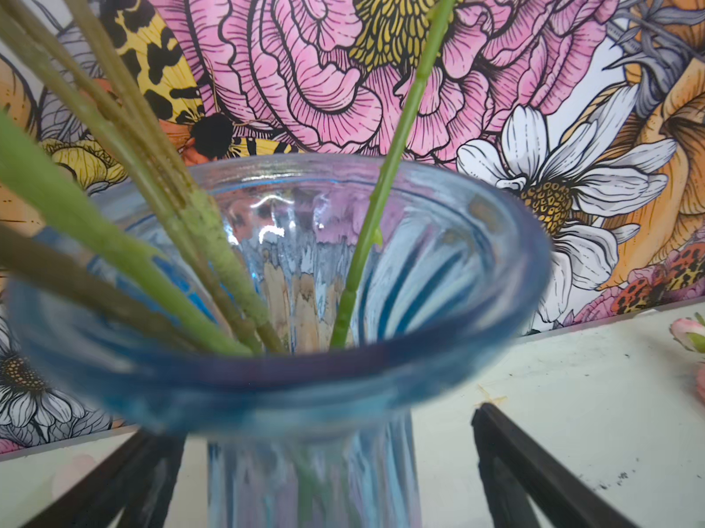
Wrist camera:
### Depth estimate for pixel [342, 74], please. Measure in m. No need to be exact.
Estimated at 0.20 m.

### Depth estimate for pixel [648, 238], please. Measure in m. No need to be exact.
Estimated at 0.37 m.

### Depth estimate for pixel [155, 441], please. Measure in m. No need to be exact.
Estimated at 0.07 m.

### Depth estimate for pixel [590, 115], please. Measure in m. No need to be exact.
Estimated at 0.27 m.

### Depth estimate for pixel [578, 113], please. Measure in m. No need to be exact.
Estimated at 0.27 m.

